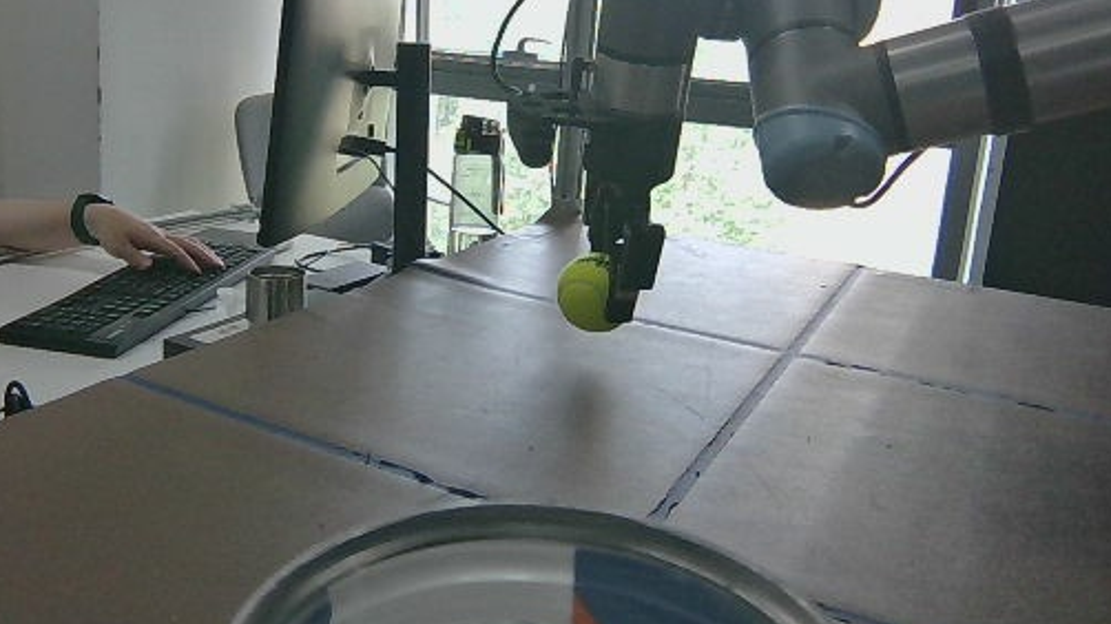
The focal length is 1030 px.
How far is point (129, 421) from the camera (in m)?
0.683
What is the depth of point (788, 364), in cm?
88.0
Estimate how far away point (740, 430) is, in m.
0.728
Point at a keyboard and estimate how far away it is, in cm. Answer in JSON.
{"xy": [120, 310], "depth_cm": 116.6}
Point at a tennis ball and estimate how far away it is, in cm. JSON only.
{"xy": [580, 290], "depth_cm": 83.0}
